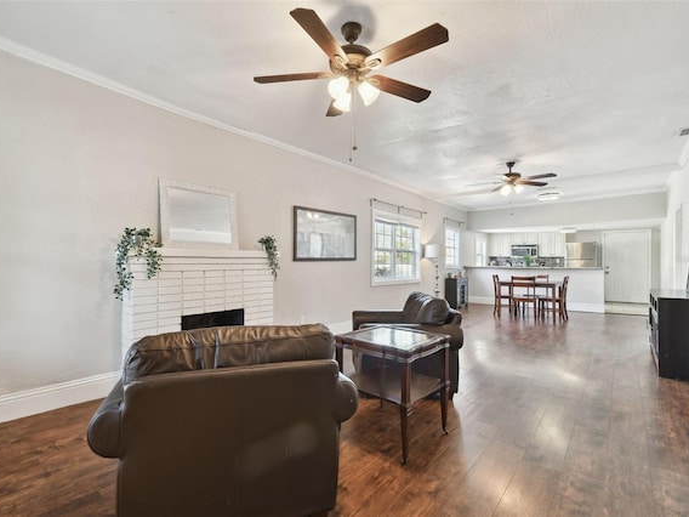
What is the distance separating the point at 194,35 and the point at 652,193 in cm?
886

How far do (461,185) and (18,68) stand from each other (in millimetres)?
6353

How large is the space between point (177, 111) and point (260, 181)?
1152 mm

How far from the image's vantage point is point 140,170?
309cm

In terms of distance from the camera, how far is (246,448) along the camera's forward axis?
4.32ft

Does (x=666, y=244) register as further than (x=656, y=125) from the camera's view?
Yes

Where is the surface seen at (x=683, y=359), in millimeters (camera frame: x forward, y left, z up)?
(3492, -3335, -999)

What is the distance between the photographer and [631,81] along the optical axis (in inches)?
116

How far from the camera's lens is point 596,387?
10.7 feet

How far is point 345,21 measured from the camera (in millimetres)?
2189

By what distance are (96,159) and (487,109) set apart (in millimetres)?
3673

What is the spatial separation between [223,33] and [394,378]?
106 inches

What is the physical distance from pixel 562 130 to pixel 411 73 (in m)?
2.33

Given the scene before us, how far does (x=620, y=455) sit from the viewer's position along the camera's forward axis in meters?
2.13

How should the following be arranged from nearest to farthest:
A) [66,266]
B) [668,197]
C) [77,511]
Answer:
[77,511]
[66,266]
[668,197]

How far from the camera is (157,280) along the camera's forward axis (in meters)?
2.95

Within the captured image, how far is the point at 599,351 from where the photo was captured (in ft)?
14.9

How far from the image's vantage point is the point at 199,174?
3.53 meters

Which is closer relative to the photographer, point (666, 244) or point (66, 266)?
point (66, 266)

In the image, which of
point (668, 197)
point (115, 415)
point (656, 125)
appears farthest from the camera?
point (668, 197)

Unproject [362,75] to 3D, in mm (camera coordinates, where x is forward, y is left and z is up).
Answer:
(2288, -112, 1229)

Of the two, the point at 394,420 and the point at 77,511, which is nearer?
the point at 77,511

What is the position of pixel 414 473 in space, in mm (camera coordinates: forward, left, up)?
(1907, -383, -1199)
